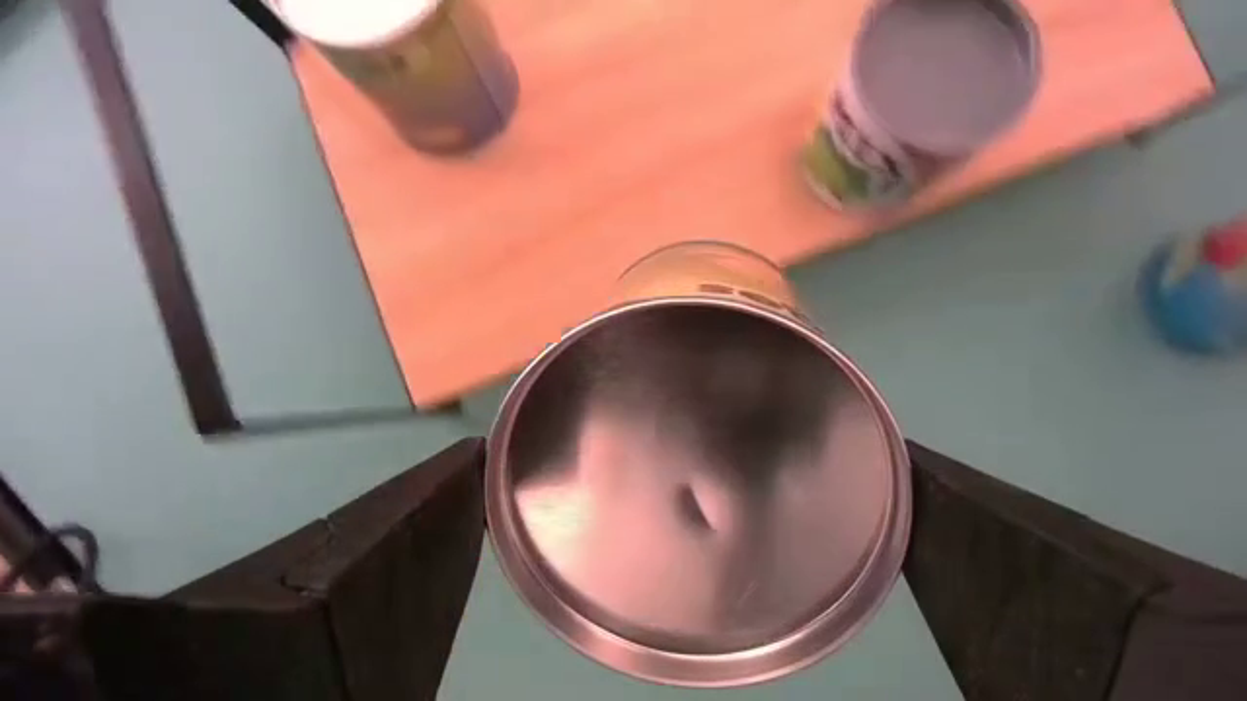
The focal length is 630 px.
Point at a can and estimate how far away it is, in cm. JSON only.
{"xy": [938, 86], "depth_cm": 21.6}
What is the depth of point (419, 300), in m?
0.304
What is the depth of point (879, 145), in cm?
22.2
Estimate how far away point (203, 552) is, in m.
0.343
